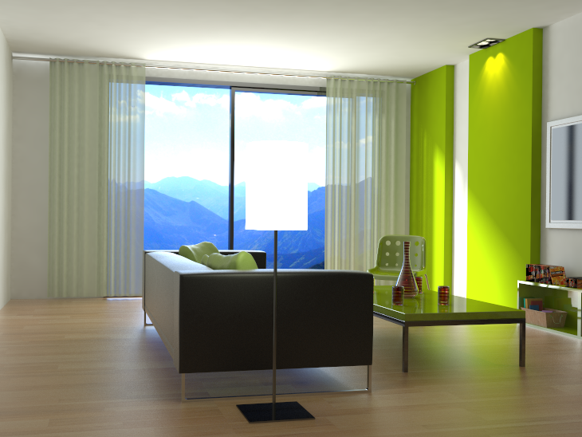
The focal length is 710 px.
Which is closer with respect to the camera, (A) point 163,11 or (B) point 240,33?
(A) point 163,11

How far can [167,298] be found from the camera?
13.0ft

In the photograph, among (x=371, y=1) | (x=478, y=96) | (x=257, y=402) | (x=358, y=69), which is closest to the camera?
(x=257, y=402)

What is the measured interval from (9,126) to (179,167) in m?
6.99

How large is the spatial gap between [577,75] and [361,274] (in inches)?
135

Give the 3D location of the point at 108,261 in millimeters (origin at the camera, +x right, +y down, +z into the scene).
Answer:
(-2011, 469, 7712)

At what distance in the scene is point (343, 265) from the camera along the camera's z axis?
332 inches

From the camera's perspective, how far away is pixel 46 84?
25.0 ft

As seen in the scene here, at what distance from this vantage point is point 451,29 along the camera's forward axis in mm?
6467

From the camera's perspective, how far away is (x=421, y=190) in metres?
8.50

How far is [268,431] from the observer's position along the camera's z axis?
2985mm

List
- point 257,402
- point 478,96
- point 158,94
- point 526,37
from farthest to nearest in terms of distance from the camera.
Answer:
point 158,94
point 478,96
point 526,37
point 257,402

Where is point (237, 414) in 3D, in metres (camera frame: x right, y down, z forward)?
(-0.24, 0.90, 3.23)

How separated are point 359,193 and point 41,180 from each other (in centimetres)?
365

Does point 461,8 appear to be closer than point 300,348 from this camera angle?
No

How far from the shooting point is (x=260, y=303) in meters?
3.50

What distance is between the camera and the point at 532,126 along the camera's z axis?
21.0ft

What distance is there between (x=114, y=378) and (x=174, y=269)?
2.29ft

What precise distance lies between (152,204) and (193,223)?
904 mm

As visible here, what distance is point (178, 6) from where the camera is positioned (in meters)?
5.81

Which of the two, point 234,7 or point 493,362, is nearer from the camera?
point 493,362

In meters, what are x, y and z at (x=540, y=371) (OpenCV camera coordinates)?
(1.49, 0.92, 4.28)

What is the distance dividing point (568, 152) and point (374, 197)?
2.89m
